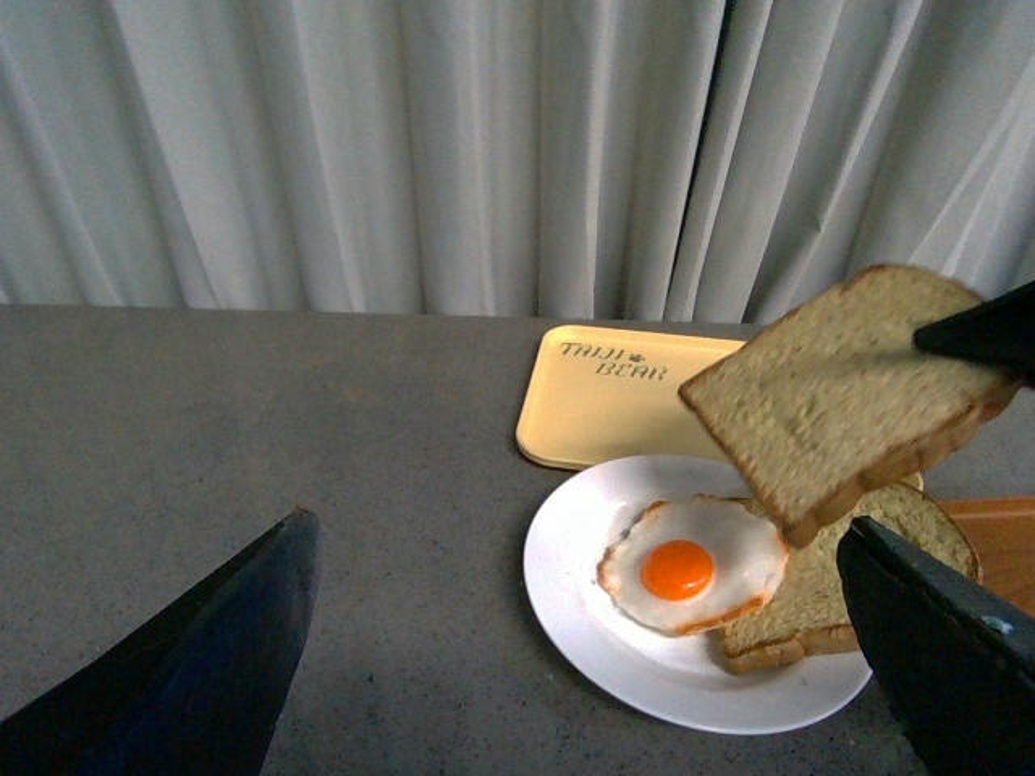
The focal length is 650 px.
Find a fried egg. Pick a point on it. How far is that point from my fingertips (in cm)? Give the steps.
Where the fingertips would meet: at (573, 532), depth ≈ 10.2 cm
Fried egg: at (699, 561), depth ≈ 37.4 cm
Ahead = object depth - fingertip depth = 37.4 - 10.2 = 27.2 cm
Right of the fingertips ≈ 9.7 cm
Down from the fingertips ≈ 7.4 cm
Straight-line distance = √(ahead² + right² + down²) = √(27.2² + 9.7² + 7.4²) = 29.8 cm
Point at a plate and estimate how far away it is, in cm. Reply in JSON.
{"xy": [667, 678], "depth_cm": 33.6}
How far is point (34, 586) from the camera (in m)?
0.41
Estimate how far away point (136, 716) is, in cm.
6.1
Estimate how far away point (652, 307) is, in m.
0.71
